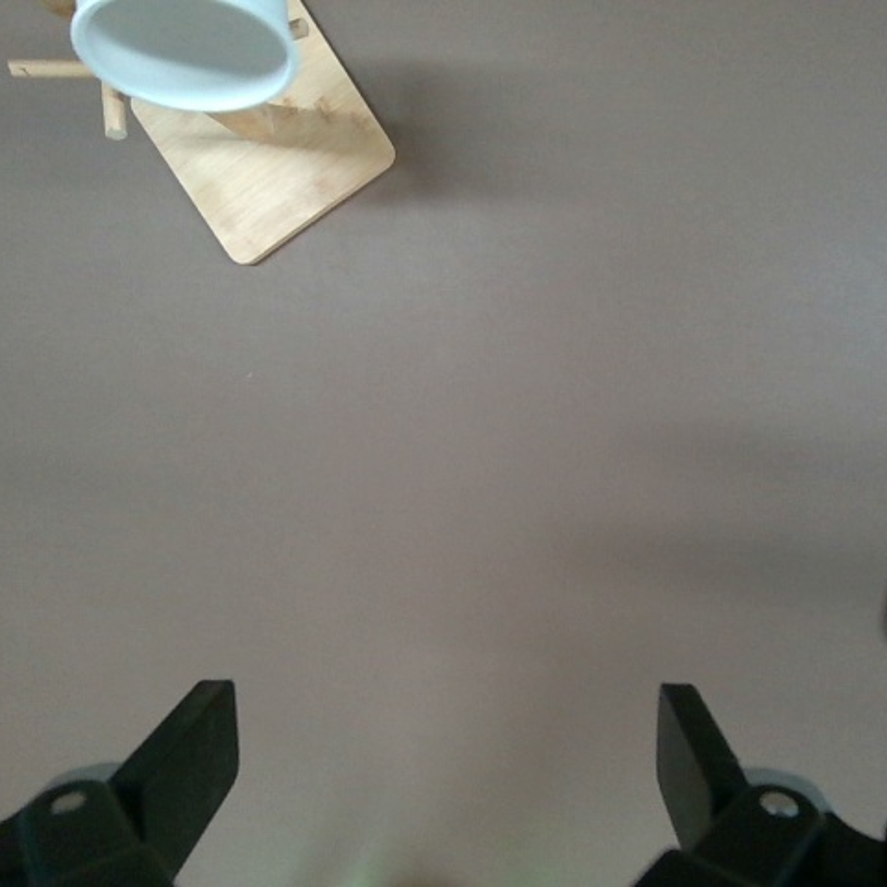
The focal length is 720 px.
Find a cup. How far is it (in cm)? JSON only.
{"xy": [176, 54], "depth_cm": 32.0}
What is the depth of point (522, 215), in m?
0.573
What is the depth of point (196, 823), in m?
0.130
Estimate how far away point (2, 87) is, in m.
0.581
